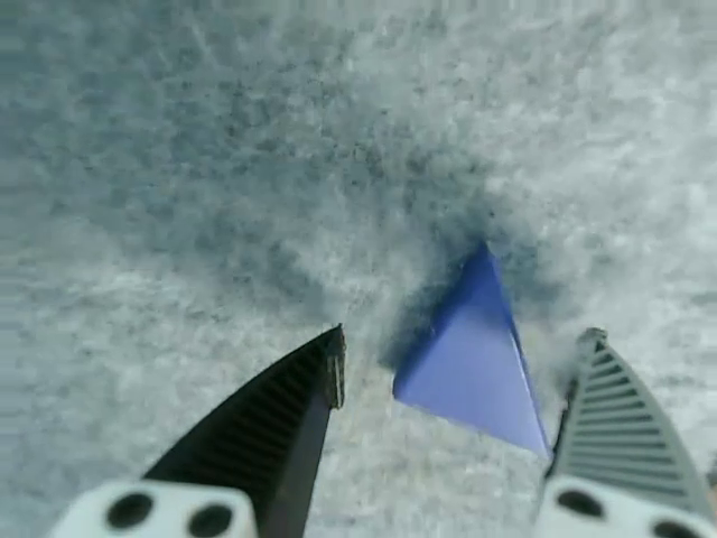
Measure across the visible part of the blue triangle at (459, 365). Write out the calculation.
Physical size ≈ 3.3 cm
Endpoints: (394, 384), (521, 348)
Size in the image = √((521 - 394)² + (384 - 348)²) = 132 px
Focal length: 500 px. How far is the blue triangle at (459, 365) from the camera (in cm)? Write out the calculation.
Depth = focal length · physical size / size in the image = 500 · 3.3 / 132 = 12.5 cm
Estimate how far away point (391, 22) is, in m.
0.09
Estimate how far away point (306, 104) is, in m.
0.10
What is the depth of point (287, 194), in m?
0.11
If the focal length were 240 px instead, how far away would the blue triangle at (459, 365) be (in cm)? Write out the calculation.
Depth = focal length · physical size / size in the image = 240 · 3.3 / 132 = 6.0 cm
